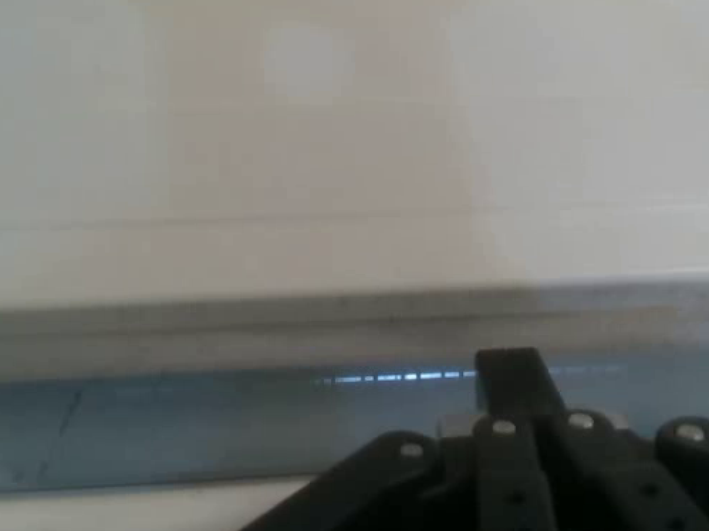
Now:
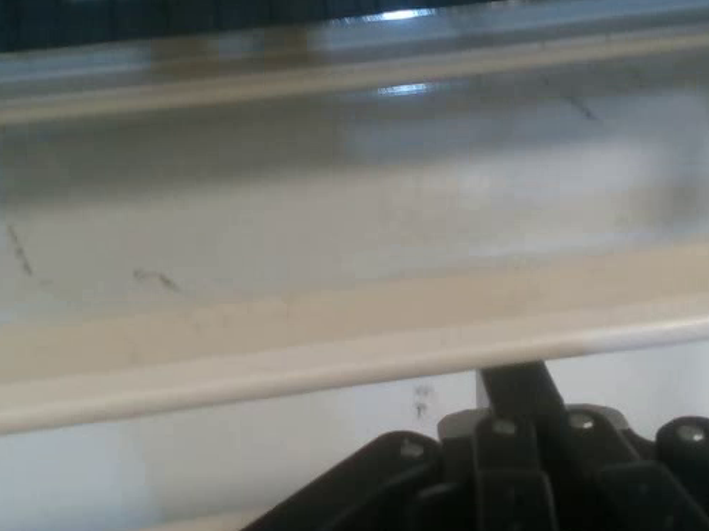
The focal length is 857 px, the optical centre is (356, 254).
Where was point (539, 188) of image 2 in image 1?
out of view
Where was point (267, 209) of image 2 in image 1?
out of view
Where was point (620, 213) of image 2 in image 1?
out of view
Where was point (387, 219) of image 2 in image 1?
out of view
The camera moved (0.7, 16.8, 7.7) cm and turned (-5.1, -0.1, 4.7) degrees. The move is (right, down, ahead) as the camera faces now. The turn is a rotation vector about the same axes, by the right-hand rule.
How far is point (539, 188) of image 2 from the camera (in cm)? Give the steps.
Same point in image 1: out of view, so can't triangulate
Depth by eye: about 40.5 cm
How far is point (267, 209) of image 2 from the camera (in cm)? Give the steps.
Same point in image 1: out of view, so can't triangulate
Depth by eye: about 40.1 cm
